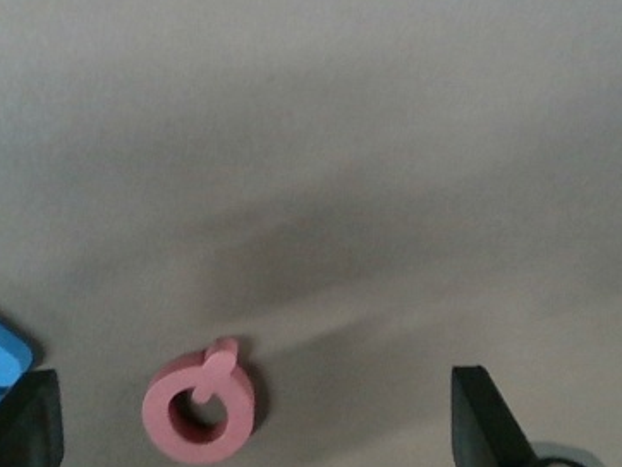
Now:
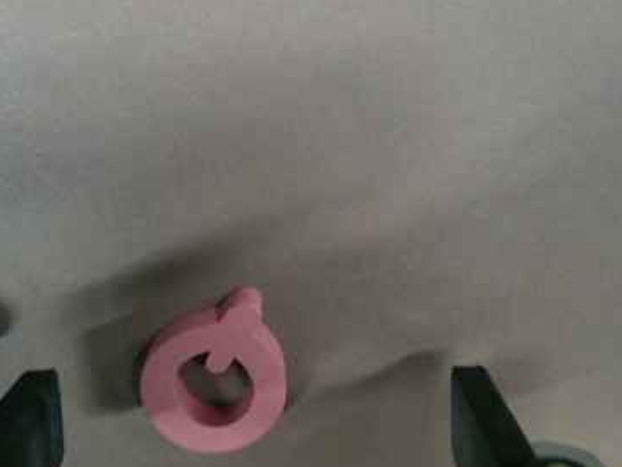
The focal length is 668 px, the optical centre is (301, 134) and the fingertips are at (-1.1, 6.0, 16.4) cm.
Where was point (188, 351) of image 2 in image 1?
[178, 386]
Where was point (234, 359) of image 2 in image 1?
[213, 393]
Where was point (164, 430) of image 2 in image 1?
[159, 445]
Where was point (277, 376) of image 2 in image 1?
[246, 410]
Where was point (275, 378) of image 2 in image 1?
[245, 411]
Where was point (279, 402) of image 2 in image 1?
[247, 427]
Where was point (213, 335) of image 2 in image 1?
[198, 375]
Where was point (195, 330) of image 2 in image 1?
[183, 370]
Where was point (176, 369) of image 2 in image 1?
[168, 400]
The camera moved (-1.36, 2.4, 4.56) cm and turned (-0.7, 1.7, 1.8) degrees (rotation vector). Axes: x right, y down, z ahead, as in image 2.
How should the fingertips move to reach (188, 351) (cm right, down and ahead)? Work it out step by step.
Match in image 1: (178, 386)
Lens distortion: small
Without the rotation = (178, 386) rotated by (0.7, -1.7, -1.8) degrees = (166, 382)
Shift in y = 382 - 351 = 31 px
Pixels from centre = 382 - 134 = 248 px
Depth = (focal length * move down - pixels from centre * move ahead) / shift = (668 * 2.4 - 248 * 4.56) / 31 = (1603.2 - 1130.88) / 31 = 472.32 / 31 = 15.2 cm
Right of the camera = (x - centre x) * depth / focal length = (188 - 301) * 15.2 / 668 = -2.6 cm
Down from the camera = (y - centre y) * depth / focal length = (351 - 134) * 15.2 / 668 = 4.9 cm
From the fingertips = (right, down, depth) - fingertips = (-2.6, 4.9, 15.2) - (-1.1, 6.0, 16.4) = (-1.5, -1.1, -1.2) cm
Between the fingers? maybe
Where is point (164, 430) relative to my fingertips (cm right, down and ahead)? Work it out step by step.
Match in image 1: (159, 445)
Lens distortion: small
Without the rotation = (159, 445) rotated by (0.7, -1.7, -1.8) degrees = (149, 442)
Shift in x = 149 - 164 = -15 px
Pixels from centre = 149 - 301 = -152 px
Depth = (focal length * move right - pixels from centre * move ahead) / shift = (668 * (-1.36) - (-152) * 4.56) / (-15) = (-908.48 - (-693.12)) / (-15) = -215.36 / (-15) = 14.4 cm
Right of the camera = (x - centre x) * depth / focal length = (164 - 301) * 14.4 / 668 = -3.0 cm
Down from the camera = (y - centre y) * depth / focal length = (430 - 134) * 14.4 / 668 = 6.4 cm
From the fingertips = (right, down, depth) - fingertips = (-3.0, 6.4, 14.4) - (-1.1, 6.0, 16.4) = (-1.9, 0.4, -2.0) cm
Between the fingers? yes
